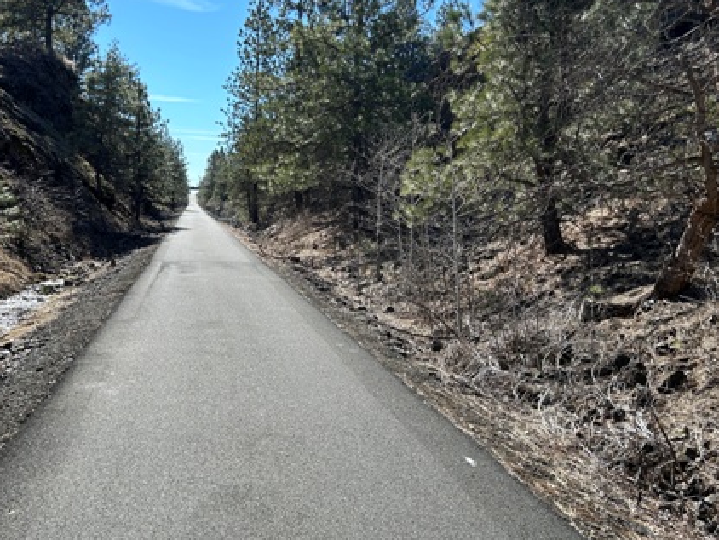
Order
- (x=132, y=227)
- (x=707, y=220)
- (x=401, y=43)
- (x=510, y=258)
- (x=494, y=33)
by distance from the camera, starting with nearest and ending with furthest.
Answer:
(x=707, y=220)
(x=494, y=33)
(x=510, y=258)
(x=401, y=43)
(x=132, y=227)

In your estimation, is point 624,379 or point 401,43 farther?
point 401,43

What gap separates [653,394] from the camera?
21.5ft

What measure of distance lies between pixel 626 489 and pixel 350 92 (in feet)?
49.3

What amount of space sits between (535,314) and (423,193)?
3332 mm

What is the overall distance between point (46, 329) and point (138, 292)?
3185 mm

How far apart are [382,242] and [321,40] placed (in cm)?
671

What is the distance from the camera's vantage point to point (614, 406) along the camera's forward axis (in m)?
5.87

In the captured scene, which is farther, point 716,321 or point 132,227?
point 132,227

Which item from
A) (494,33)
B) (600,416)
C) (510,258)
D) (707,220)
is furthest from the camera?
(510,258)

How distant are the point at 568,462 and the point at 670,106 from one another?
4728 mm

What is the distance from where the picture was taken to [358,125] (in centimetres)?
1783

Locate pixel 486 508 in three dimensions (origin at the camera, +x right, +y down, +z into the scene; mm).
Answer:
(795, 1515, 3942)

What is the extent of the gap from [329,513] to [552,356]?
16.4 ft

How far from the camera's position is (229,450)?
14.9ft

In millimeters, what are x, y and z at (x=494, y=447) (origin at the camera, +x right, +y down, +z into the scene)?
(1095, 1449, 5076)

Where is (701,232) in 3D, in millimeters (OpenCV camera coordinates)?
(4188, -475, 7823)

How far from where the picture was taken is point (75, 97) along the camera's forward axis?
32.4 metres

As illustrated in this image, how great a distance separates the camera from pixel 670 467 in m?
5.08

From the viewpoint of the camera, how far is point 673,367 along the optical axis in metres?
6.91

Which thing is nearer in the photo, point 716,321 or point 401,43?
point 716,321

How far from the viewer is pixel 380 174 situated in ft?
43.1

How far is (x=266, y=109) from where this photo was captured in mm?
25107
